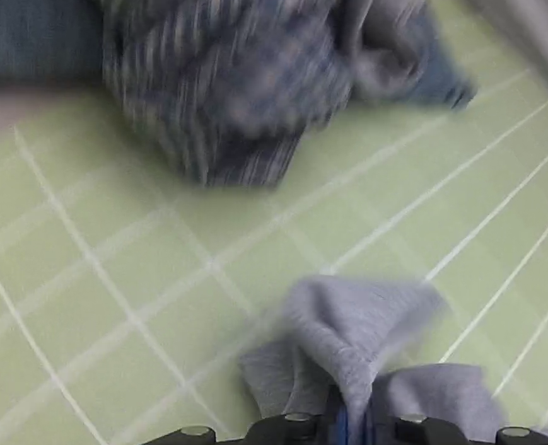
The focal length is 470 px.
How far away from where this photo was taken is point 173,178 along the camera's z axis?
0.819ft

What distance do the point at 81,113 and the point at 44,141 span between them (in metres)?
0.028

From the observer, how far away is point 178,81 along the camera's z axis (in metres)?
0.189

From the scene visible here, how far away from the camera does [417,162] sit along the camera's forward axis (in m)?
0.301

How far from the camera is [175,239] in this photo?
233 mm

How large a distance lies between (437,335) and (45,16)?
286 millimetres

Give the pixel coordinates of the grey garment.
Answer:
[358,331]

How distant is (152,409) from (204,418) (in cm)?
2.4

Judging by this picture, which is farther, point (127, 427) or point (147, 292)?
point (147, 292)

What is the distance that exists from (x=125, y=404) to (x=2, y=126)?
17.7 centimetres

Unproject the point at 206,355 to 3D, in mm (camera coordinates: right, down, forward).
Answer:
(-33, 60, 208)

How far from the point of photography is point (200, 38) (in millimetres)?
175

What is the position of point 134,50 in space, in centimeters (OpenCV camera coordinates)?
(-6.3, -7.6, 18.8)

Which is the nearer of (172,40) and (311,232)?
(172,40)

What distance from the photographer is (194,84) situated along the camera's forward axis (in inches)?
7.35

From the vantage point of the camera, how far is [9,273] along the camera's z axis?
7.99 inches

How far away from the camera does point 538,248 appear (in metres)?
0.295
